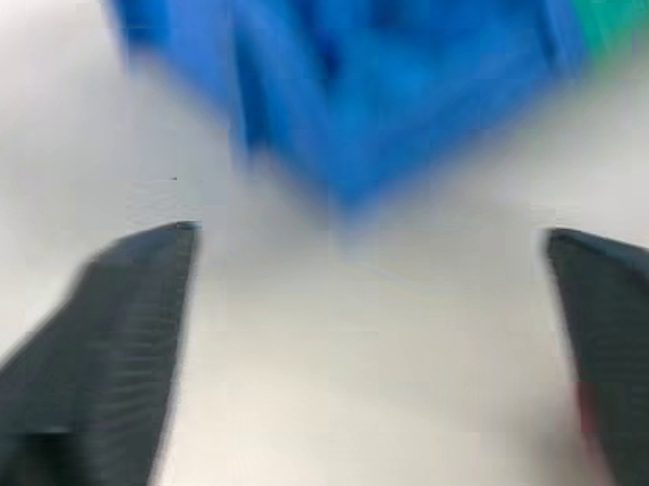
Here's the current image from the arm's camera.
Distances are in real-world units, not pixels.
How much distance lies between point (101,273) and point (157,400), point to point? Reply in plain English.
I get 0.017m.
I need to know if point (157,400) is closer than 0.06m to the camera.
nope
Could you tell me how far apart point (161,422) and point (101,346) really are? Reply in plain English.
Looks like 0.019m.
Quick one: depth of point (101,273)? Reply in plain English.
Its depth is about 0.079m.
